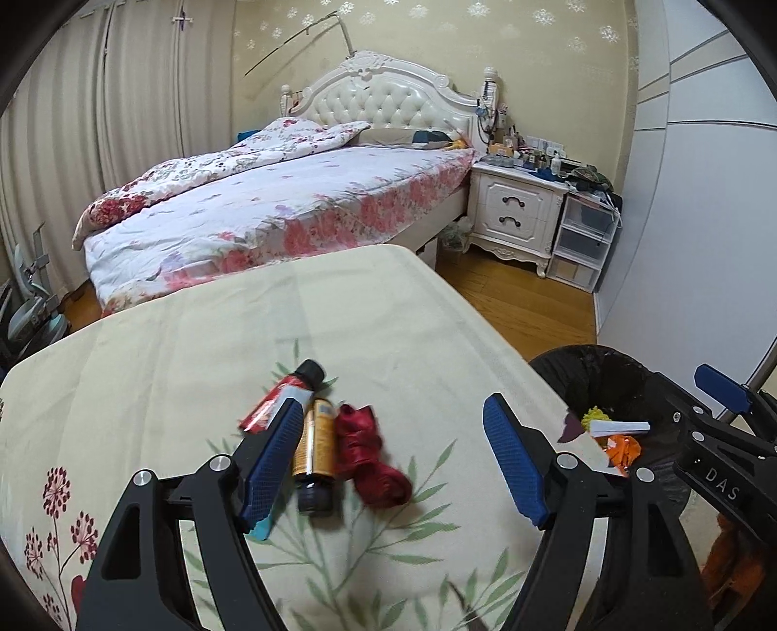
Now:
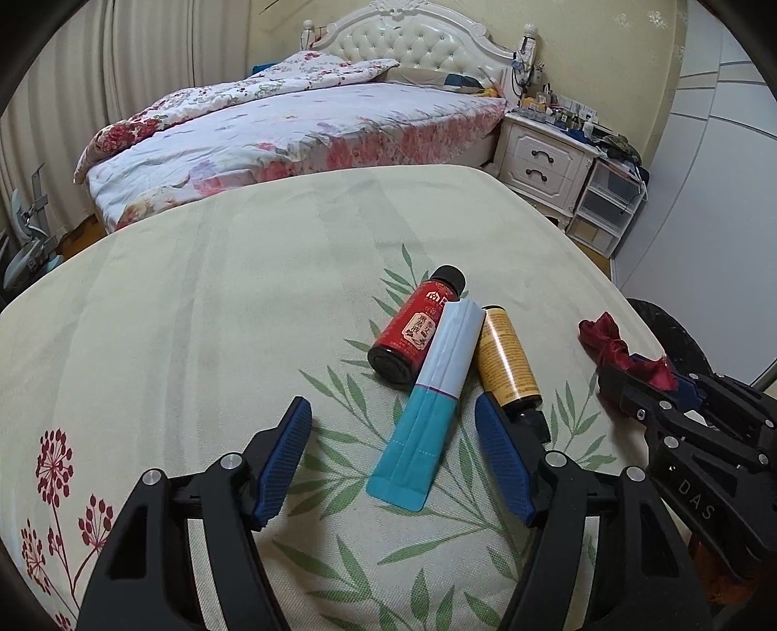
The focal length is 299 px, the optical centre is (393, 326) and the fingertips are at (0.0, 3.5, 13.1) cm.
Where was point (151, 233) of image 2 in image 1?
[126, 325]
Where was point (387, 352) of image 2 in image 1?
[247, 432]
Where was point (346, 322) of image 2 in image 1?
[240, 406]
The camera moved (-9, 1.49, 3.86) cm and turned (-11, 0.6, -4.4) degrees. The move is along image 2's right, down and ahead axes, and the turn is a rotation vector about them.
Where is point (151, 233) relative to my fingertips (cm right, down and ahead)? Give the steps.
In image 1: (126, 325)
Lens distortion: too large to triangulate
Depth by eye ≈ 20.0 cm
Right of the camera ≈ -22.6 cm
Down from the camera ≈ -8.7 cm
From the fingertips = (right, down, depth) - fingertips = (-22.6, -8.7, 20.0) - (0.0, 3.5, 13.1) = (-22.6, -12.2, 6.9) cm
Would the fingertips close on that exact spot? no
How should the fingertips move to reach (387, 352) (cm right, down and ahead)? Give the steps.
In image 1: (247, 432)
Lens distortion: too large to triangulate
Depth by eye ≈ 12.2 cm
Right of the camera = (x - centre x) × depth / focal length = (387 - 393) × 12.2 / 299 = -0.2 cm
Down from the camera = (y - centre y) × depth / focal length = (352 - 326) × 12.2 / 299 = 1.1 cm
From the fingertips = (right, down, depth) - fingertips = (-0.2, 1.1, 12.2) - (0.0, 3.5, 13.1) = (-0.2, -2.4, -0.9) cm
Would the fingertips close on that exact spot? no
